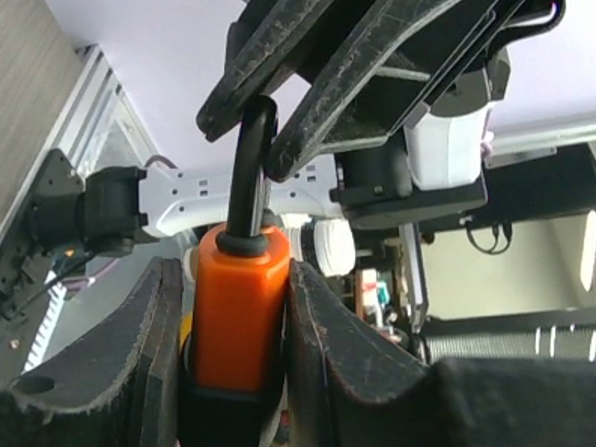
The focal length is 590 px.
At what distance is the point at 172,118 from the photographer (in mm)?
932

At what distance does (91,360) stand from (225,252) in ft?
0.167

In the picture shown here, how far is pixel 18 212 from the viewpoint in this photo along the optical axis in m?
0.606

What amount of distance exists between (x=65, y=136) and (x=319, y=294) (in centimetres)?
68.2

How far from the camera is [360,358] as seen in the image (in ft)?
0.263

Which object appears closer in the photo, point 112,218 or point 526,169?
point 112,218

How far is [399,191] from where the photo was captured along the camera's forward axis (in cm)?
49.9

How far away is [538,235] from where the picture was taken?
452.5 cm

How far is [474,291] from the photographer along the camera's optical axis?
4.464 meters

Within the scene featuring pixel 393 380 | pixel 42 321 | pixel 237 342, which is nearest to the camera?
pixel 393 380

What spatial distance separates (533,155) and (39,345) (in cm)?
81.8

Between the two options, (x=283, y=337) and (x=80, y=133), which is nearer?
(x=283, y=337)

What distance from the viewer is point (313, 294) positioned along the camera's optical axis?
109 millimetres

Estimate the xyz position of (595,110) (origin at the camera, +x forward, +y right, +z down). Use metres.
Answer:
(0.883, 0.431, -0.165)

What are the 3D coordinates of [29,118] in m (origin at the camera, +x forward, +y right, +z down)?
(0.647, -0.308, -0.120)

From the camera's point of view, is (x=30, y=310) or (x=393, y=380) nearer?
(x=393, y=380)

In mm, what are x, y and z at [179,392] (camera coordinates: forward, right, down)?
(124, -25, 35)

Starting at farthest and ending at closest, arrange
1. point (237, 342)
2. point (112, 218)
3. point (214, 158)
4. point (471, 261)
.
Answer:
1. point (471, 261)
2. point (214, 158)
3. point (112, 218)
4. point (237, 342)

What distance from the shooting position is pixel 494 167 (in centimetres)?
104.8

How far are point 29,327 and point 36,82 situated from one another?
28.7 centimetres

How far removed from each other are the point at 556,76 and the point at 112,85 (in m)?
0.633

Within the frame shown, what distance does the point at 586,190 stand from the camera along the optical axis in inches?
37.66

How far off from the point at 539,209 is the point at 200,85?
0.578 metres
